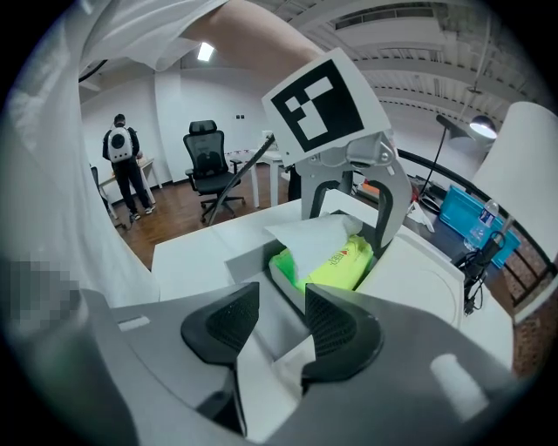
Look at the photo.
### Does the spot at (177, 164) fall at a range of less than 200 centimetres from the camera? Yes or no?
No

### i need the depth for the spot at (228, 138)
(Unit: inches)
111.6 inches

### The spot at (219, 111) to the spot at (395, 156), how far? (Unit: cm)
374.2 centimetres

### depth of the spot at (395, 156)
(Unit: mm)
102 millimetres

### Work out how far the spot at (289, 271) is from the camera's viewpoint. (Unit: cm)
14.5 centimetres

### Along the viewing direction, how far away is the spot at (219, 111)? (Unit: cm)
237.2 centimetres

